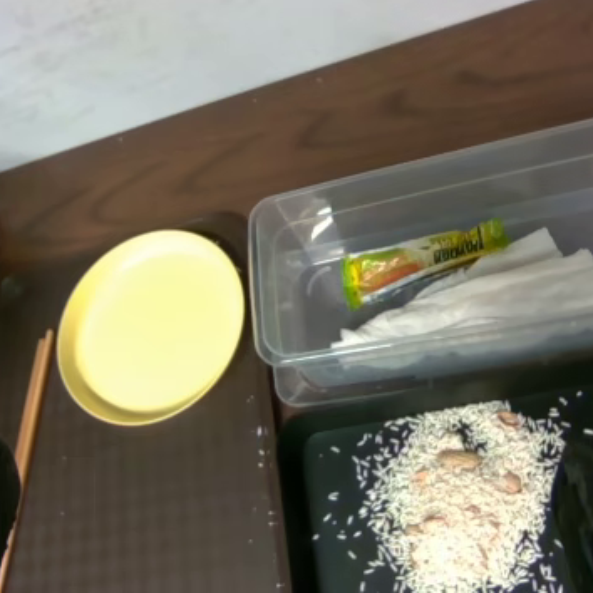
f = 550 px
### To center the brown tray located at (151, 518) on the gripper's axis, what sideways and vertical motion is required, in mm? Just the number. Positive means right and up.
-103, -276

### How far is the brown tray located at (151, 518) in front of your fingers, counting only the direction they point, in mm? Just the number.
246

